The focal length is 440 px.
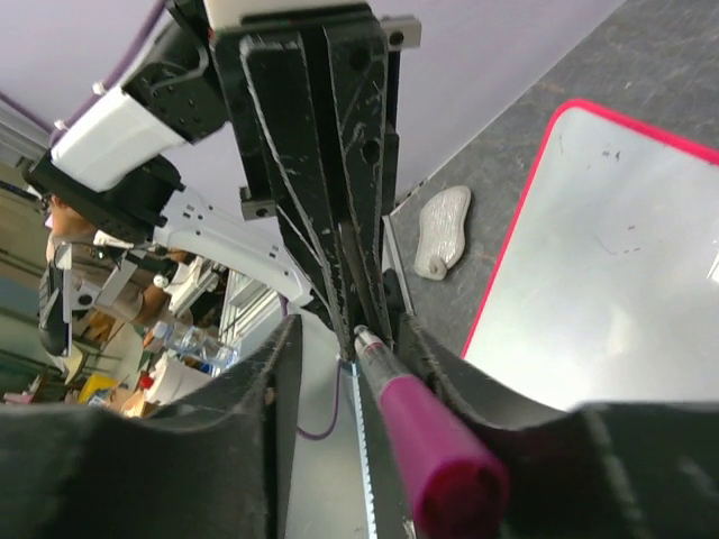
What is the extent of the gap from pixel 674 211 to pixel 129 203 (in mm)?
411

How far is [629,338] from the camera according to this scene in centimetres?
24.9

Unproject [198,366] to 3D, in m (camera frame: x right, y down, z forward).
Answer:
(-0.365, 0.221, 1.002)

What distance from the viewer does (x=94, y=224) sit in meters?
0.40

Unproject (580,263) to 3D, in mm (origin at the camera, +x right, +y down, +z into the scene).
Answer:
(144, -4, 283)

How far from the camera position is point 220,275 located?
1.42 metres

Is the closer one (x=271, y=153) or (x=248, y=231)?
(x=271, y=153)

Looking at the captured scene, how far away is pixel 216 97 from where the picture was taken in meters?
0.27

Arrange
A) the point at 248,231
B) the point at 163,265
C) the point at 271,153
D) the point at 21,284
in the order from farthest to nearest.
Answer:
the point at 21,284, the point at 163,265, the point at 248,231, the point at 271,153

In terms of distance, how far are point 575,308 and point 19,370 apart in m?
6.47

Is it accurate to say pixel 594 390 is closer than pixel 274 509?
No

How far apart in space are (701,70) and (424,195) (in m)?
0.39

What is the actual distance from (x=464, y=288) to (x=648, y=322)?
32.9cm

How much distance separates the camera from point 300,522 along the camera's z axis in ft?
1.89

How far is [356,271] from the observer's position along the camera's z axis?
0.570 ft

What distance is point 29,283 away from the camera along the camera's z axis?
522.6 centimetres

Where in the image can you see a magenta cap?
(433,460)

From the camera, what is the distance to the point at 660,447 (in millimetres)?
33
